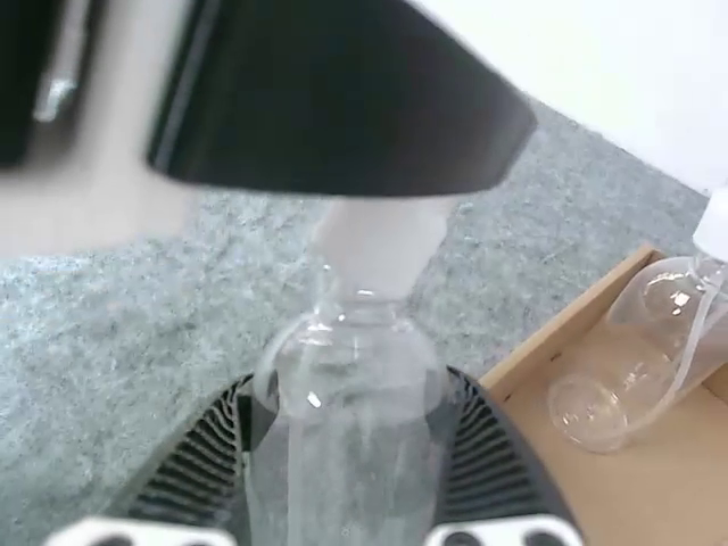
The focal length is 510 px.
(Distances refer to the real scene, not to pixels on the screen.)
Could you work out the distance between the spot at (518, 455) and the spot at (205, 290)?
21.1 centimeters
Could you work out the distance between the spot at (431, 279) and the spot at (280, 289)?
9.1 centimeters
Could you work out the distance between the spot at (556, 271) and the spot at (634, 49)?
20.5 centimeters
